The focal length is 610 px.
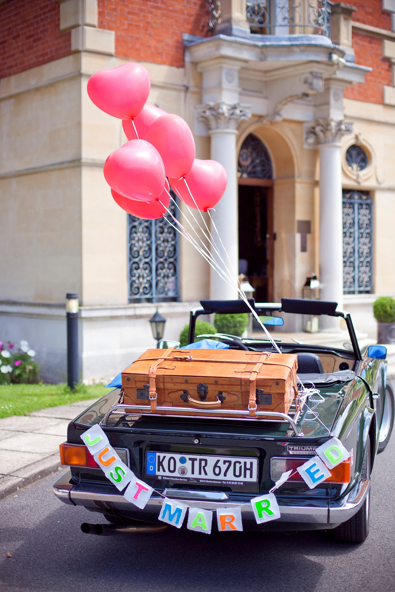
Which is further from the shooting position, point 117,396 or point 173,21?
point 173,21

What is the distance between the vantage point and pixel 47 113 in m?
10.2

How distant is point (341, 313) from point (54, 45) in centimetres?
766

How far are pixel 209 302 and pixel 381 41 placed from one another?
37.4 feet

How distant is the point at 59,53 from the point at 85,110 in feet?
4.00

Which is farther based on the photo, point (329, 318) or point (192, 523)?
point (329, 318)

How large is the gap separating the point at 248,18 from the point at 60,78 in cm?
384

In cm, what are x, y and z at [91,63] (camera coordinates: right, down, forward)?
(-166, -366, 965)

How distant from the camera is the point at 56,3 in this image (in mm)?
9938

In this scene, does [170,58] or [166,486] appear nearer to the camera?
[166,486]

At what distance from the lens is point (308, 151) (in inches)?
502

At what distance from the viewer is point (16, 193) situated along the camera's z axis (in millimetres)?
10867

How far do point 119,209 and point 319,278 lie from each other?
4589mm

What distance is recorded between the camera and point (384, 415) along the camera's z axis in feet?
18.8

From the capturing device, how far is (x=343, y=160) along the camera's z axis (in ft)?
43.8

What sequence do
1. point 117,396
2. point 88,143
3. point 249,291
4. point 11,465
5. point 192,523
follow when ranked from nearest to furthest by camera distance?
point 192,523
point 117,396
point 11,465
point 88,143
point 249,291

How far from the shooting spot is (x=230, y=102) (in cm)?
1062

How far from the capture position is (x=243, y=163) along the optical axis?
495 inches

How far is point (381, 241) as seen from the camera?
14180mm

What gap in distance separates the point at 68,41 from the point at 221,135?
2.92 m

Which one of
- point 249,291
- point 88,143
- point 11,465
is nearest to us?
point 11,465

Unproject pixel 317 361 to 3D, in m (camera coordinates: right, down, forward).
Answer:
(0.89, 0.49, 4.56)

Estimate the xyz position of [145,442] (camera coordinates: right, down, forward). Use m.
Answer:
(-0.29, 0.83, 3.45)
